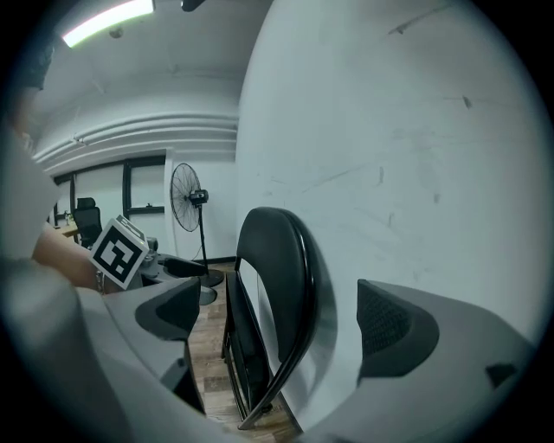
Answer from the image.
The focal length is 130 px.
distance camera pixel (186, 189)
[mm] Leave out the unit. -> 1277
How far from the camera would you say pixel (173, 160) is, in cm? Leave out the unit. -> 154.4
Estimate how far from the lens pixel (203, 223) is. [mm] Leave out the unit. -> 1784
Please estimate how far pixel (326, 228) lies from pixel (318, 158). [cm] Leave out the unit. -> 9.3
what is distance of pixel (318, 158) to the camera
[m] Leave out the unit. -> 0.160
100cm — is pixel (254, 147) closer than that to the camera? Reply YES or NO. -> YES.
